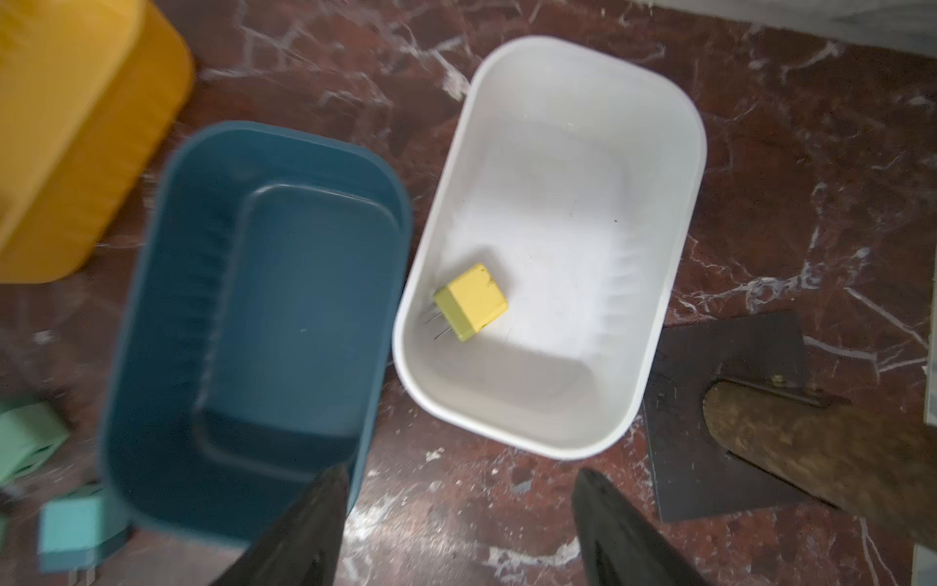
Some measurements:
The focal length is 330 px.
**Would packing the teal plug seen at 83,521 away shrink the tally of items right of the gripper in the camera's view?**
no

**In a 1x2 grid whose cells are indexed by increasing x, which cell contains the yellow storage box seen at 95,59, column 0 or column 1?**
column 0

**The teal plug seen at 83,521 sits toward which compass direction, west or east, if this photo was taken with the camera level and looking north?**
west

